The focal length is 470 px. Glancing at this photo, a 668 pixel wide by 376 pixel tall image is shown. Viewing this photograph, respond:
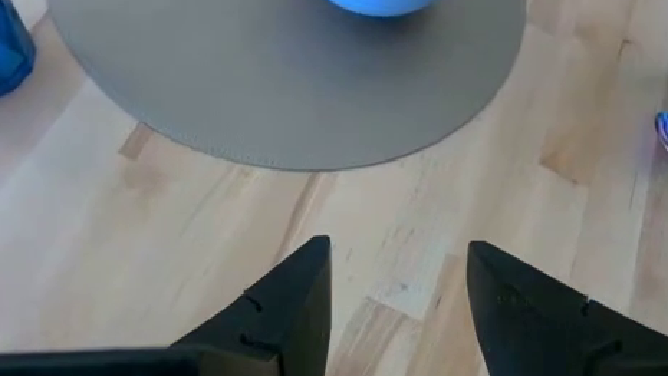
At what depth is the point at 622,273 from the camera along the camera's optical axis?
31.8cm

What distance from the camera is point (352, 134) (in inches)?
12.78

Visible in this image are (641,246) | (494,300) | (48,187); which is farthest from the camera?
(641,246)

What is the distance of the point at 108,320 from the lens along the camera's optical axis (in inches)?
10.63

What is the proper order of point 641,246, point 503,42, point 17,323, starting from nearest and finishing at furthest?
1. point 17,323
2. point 641,246
3. point 503,42

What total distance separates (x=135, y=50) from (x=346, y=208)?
18.1 centimetres

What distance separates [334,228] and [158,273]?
0.11 metres

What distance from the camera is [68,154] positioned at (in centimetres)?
29.7

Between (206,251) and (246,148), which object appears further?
(246,148)

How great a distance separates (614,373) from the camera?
0.05 metres

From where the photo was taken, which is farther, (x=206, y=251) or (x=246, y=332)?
(x=206, y=251)

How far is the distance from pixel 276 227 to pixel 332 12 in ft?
0.57

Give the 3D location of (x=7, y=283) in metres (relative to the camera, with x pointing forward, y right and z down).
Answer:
(0.270, -0.181, 0.053)

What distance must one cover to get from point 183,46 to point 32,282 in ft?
0.57

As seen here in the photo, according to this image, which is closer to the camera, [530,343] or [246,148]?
[530,343]

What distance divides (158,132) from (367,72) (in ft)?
0.49

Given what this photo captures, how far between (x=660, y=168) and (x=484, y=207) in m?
0.16

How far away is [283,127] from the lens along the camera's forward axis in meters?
0.32

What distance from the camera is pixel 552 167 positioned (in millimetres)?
338

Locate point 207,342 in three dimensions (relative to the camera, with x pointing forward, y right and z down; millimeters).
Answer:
(62, -16, 20)

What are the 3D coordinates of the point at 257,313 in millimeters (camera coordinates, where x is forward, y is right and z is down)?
(70, -11, 19)

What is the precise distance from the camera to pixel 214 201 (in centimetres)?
29.9

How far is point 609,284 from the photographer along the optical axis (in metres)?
0.31
